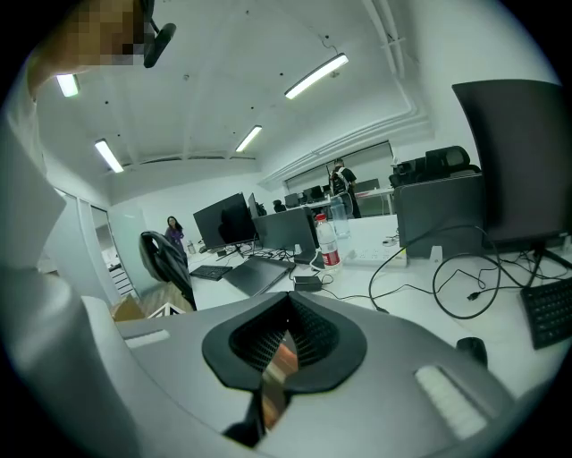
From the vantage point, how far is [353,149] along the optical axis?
2965 mm

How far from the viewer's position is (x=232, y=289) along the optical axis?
1.856 feet

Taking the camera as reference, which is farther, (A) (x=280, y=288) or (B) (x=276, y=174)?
(B) (x=276, y=174)

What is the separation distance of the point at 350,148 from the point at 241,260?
3452 mm

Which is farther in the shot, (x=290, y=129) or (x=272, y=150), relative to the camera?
(x=272, y=150)

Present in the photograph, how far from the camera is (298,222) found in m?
0.678

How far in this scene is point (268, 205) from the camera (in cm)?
529.5

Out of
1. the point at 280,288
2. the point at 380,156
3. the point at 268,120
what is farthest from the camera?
the point at 268,120

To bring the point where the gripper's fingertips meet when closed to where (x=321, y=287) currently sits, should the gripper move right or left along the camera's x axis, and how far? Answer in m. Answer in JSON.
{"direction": "right", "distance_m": 0.115}

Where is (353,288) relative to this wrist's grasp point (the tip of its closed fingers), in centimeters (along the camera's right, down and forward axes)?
(20.6, 13.8, 25.5)

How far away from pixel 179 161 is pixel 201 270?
4319 mm

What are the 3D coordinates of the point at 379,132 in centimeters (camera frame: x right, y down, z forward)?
(199.0, -201.3, 223.9)

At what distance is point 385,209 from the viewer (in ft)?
9.351

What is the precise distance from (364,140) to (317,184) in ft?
6.254

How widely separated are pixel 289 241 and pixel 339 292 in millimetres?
453

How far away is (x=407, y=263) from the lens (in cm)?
35.1

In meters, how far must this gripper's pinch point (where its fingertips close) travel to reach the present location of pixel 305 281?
0.334

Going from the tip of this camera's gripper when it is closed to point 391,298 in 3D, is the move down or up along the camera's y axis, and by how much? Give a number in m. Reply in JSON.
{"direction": "down", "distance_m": 0.134}

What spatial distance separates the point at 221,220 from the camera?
3.288 feet

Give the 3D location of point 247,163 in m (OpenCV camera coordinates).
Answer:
(-1.617, -2.480, 4.957)

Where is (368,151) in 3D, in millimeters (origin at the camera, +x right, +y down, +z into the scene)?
(2000, -1827, 2788)

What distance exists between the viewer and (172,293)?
2.110 metres

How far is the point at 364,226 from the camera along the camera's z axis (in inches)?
32.95

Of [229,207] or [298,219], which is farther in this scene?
[229,207]

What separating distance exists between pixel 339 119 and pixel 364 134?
2.694 ft

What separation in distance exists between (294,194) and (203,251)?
347.0 cm

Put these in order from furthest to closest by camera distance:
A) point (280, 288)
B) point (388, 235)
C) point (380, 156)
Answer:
1. point (380, 156)
2. point (388, 235)
3. point (280, 288)
